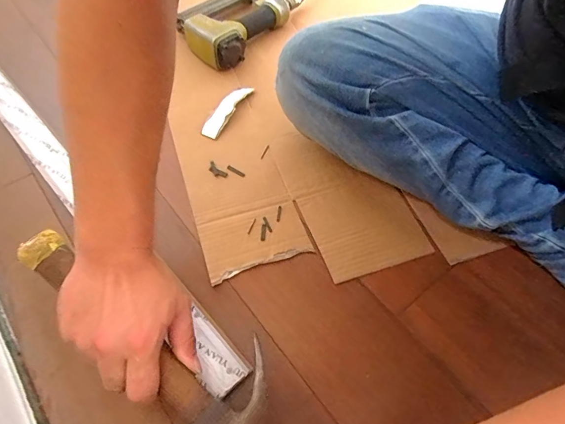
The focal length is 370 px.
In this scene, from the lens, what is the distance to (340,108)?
42.8 cm

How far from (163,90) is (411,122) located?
0.263m

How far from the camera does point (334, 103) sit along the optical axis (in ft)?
1.411

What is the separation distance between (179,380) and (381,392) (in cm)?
19.8

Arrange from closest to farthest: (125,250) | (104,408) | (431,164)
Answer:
1. (125,250)
2. (104,408)
3. (431,164)

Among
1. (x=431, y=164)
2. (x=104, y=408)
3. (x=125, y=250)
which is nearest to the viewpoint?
(x=125, y=250)

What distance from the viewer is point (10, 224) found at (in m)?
0.473

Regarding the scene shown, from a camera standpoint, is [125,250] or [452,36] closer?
[125,250]

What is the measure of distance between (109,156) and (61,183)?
0.854 feet

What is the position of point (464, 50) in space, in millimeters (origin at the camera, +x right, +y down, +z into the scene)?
(206, -183, 422)

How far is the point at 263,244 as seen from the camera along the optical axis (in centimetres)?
45.9

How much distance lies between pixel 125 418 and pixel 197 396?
110mm

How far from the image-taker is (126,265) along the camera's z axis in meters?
0.309

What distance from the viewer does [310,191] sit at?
0.510 meters

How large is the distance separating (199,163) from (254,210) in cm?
11.2

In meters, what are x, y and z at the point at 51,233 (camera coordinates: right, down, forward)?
(-0.228, 0.021, 0.366)

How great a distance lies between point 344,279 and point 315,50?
0.272 meters

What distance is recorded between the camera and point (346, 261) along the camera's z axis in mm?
452

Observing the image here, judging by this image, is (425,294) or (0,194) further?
(0,194)

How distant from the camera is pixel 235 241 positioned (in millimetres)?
461

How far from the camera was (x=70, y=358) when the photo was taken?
0.384 meters

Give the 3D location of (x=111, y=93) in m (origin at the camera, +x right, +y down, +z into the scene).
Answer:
(-0.123, -0.085, 0.268)

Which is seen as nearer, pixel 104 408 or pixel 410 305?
pixel 104 408
